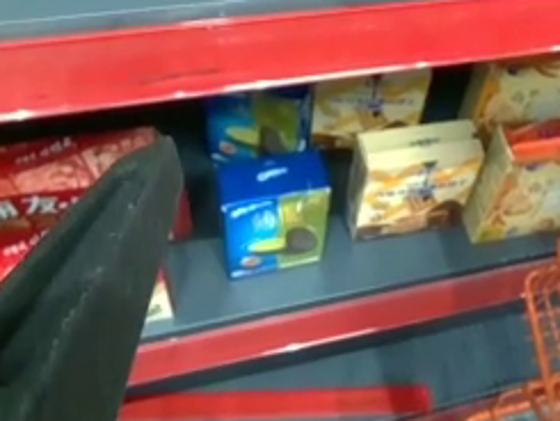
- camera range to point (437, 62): 43.4 cm
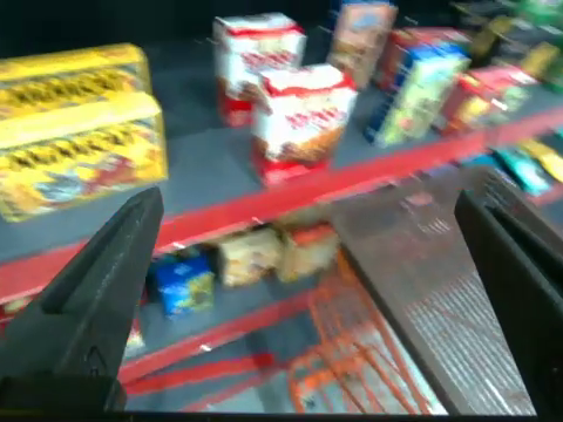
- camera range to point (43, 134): 35.9 cm
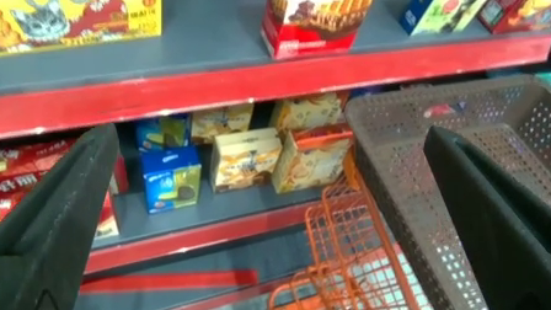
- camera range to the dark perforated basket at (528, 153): 65.4 cm
